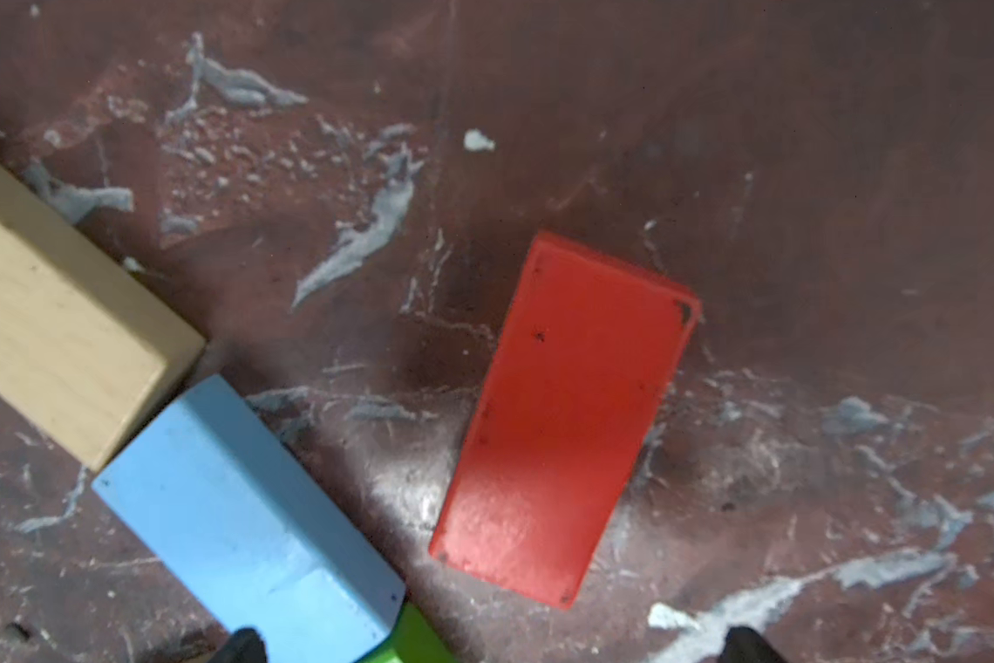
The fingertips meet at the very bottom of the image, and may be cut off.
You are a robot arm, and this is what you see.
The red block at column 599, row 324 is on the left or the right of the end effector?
right
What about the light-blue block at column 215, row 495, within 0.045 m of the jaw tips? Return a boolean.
false
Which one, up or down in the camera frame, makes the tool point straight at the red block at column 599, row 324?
up
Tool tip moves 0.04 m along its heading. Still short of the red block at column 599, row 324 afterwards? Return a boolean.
false
